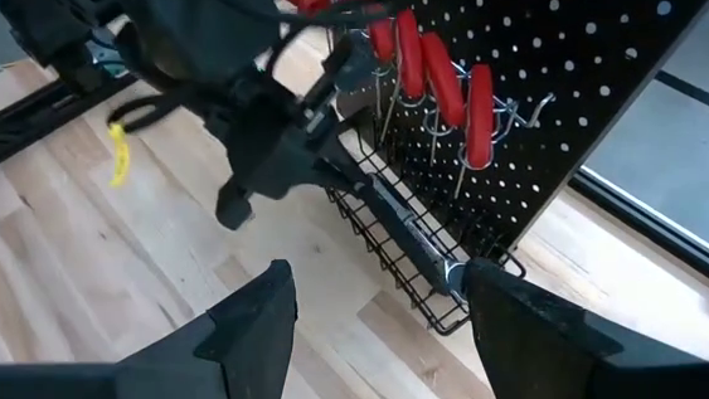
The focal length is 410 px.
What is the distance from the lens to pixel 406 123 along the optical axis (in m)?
0.443

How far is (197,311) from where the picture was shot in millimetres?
464

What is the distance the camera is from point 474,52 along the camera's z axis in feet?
1.001

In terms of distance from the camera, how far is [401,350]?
0.439m

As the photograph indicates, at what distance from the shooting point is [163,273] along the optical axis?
19.21 inches

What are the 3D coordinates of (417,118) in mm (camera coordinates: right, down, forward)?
(64, -82, 421)

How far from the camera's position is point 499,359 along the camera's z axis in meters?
0.086

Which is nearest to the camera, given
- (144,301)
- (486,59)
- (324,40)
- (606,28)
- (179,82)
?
(606,28)

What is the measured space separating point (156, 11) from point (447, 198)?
0.337 meters

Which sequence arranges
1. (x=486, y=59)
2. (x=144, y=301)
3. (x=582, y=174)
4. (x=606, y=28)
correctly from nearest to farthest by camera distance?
(x=606, y=28) < (x=486, y=59) < (x=144, y=301) < (x=582, y=174)

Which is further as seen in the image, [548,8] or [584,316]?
[548,8]

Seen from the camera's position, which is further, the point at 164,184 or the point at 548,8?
the point at 164,184

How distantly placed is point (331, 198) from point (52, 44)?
421 mm

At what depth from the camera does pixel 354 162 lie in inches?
13.93

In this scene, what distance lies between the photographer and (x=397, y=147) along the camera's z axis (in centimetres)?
48.6

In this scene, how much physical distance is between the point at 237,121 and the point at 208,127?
0.024 meters

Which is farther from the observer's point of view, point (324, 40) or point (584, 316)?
point (324, 40)

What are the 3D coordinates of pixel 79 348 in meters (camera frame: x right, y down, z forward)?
(-0.310, 0.168, 0.444)

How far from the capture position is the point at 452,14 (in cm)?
30.3

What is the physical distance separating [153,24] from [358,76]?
13.5cm

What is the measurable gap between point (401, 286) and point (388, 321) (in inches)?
1.70

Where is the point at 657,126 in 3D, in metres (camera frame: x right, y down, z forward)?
(1.272, -0.306, 1.735)

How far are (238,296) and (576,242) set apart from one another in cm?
51.1
